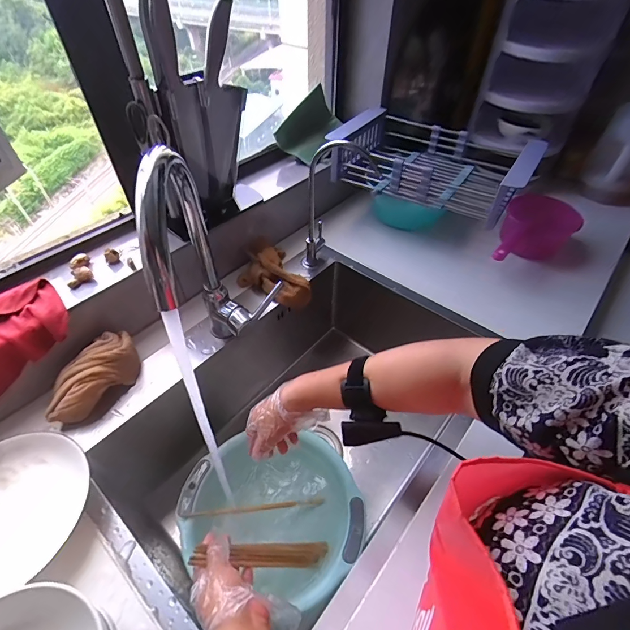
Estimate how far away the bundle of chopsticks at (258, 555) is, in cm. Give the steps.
Edge pixels: (190, 557), (326, 554)
Physical size ≈ 19.0 cm
Apparent size = sqrt((326 - 190)^2 + (557 - 554)^2) = 136 px
Focal length ≈ 360 px
Depth = focal length * physical size / apparent size = 360 * 19.0 / 136 = 50.3 cm
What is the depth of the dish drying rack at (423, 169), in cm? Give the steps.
Edge pixels: (326, 138), (531, 179)
Physical size ≈ 43.7 cm
Apparent size = sqrt((531 - 326)^2 + (179 - 138)^2) = 209 px
Depth = focal length * physical size / apparent size = 360 * 43.7 / 209 = 75.3 cm
